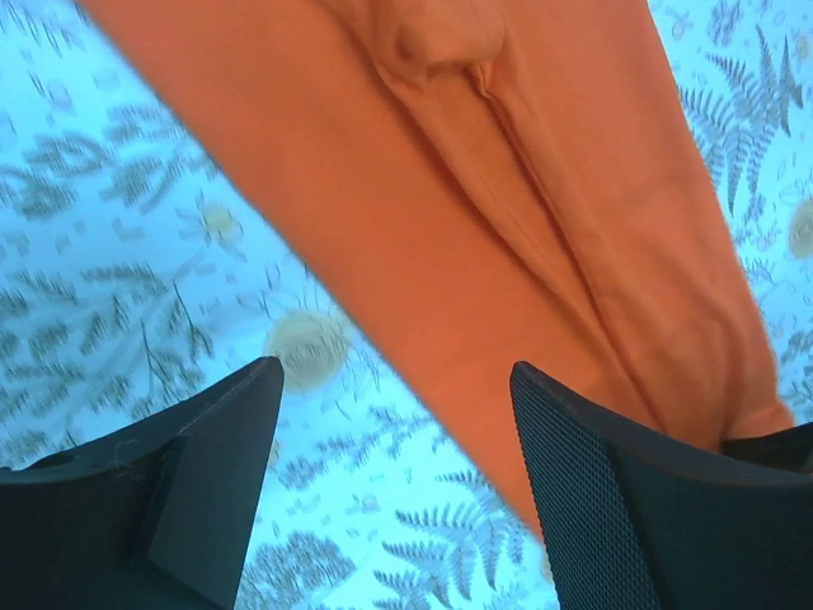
Prompt: Distance of the orange t-shirt at pixel <480, 168> from the lens? Report lengths in cm. Number only.
Response: 24.0

Prompt: Do we move right or left to line up with the orange t-shirt at pixel <480, 168>?
Response: right

